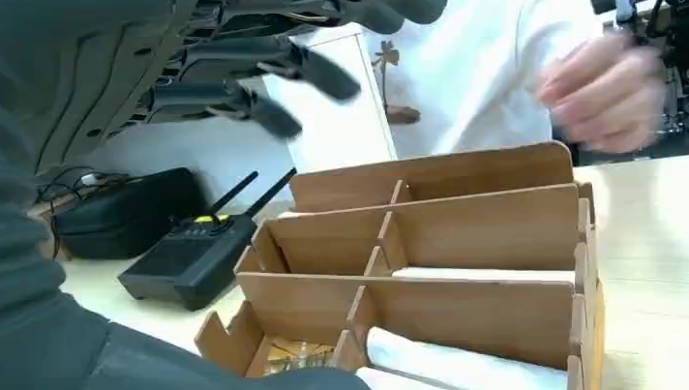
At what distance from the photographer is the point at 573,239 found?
0.208m

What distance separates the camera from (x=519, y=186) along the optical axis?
23.2cm

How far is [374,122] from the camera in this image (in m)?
0.555

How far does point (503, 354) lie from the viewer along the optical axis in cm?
19.6

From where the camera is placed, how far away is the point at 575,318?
0.155 metres

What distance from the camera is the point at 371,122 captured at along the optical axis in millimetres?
549

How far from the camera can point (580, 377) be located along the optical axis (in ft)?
0.474

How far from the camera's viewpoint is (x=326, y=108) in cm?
49.4

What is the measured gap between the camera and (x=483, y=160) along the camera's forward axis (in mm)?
236
